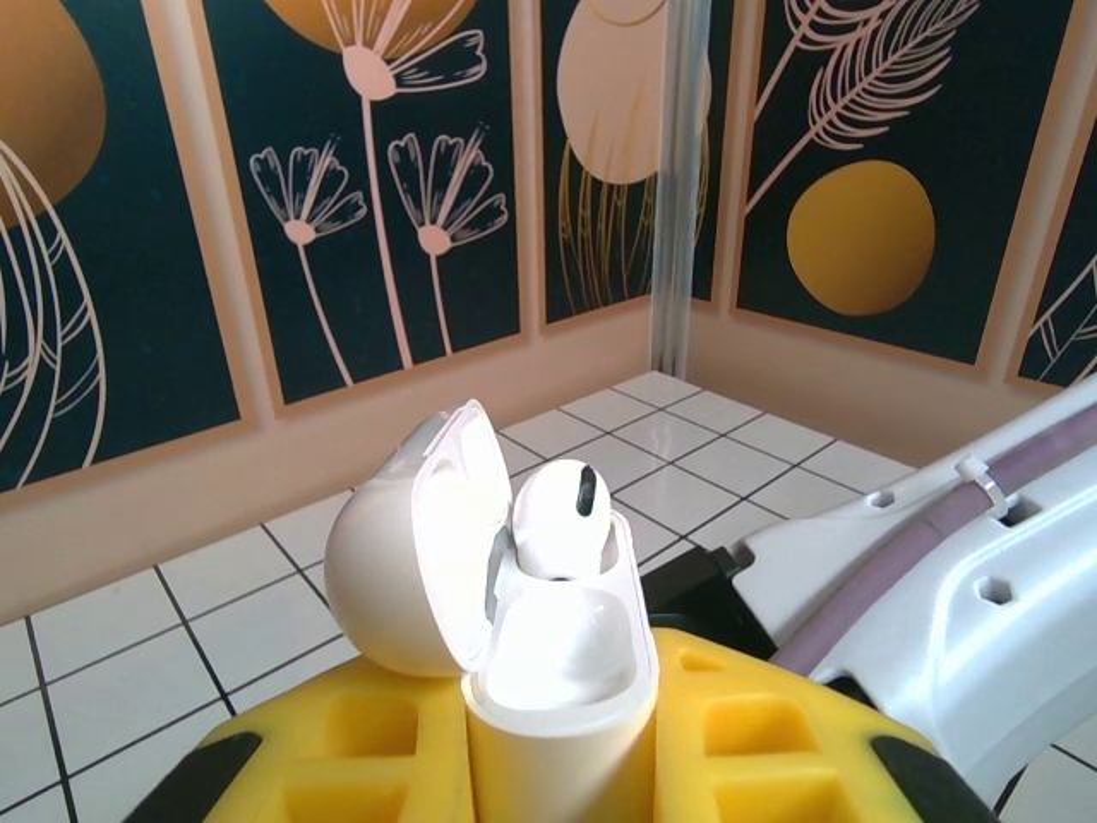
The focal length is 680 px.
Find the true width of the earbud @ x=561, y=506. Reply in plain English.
In reality, the earbud @ x=561, y=506 is 1.5 centimetres wide.
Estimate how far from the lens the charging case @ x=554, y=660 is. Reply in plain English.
The charging case @ x=554, y=660 appears at a camera distance of 8.0 centimetres.
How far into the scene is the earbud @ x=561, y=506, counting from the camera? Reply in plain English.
Relative to the camera, the earbud @ x=561, y=506 sits at a depth of 10.1 centimetres.
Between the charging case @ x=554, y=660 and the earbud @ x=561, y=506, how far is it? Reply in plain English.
Taking depth into account, the earbud @ x=561, y=506 and the charging case @ x=554, y=660 are 2.6 centimetres apart.
